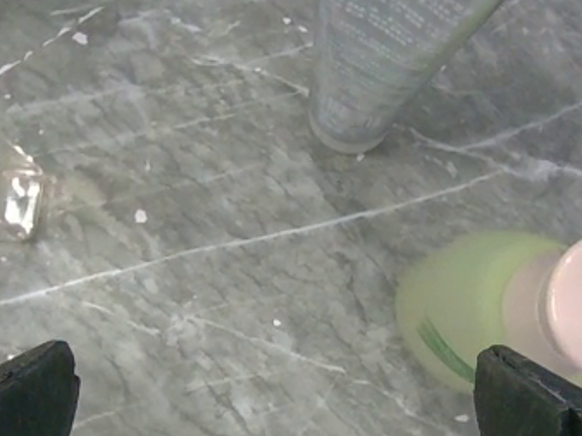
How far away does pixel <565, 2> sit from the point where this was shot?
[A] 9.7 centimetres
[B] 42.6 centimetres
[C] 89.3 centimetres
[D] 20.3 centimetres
[B]
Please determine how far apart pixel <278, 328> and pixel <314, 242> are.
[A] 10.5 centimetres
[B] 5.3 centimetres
[B]
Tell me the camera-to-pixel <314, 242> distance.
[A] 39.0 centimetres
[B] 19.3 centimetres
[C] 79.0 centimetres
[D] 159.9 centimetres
[A]
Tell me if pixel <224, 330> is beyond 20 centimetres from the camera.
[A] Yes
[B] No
[A]
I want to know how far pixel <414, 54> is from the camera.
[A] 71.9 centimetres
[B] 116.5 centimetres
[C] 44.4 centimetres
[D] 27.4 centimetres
[D]
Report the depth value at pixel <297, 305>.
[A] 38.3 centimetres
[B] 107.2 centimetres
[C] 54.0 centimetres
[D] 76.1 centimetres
[A]
